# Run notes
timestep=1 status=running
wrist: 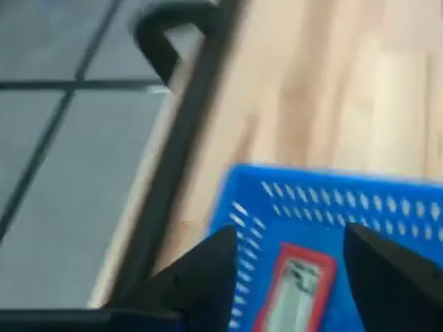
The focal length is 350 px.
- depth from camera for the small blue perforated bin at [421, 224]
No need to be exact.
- The camera is 7in from the small blue perforated bin at [421, 224].
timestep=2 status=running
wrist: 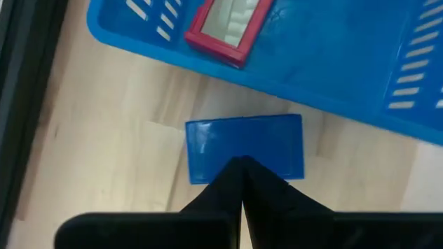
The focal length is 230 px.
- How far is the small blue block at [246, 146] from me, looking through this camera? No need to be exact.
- I'd say 5in.
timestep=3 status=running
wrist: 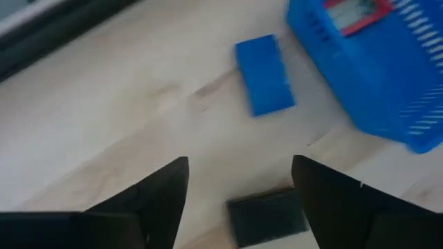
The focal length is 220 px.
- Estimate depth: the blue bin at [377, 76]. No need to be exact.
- It's 8in away.
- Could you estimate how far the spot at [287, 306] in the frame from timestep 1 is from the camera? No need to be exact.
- About 8in from the camera.
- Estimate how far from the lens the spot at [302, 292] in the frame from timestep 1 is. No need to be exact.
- Estimated at 8in.
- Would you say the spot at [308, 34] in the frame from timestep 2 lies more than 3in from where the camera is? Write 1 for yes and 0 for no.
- 1
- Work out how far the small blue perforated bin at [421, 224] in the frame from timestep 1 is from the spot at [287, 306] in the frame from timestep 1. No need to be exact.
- They're about 4in apart.
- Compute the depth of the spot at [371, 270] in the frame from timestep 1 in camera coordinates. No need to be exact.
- I'd say 3in.
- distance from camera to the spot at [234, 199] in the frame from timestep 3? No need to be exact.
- 7in.
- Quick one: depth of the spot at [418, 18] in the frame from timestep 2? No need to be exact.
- Its depth is about 5in.
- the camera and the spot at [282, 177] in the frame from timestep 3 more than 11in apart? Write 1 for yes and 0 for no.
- 0
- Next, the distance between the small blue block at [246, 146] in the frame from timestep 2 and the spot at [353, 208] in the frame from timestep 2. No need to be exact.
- It's about 3in.
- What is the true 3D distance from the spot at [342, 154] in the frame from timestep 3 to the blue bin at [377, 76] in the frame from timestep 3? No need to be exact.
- The distance is about 3in.
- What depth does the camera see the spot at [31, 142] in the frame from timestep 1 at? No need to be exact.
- Approximately 71in.
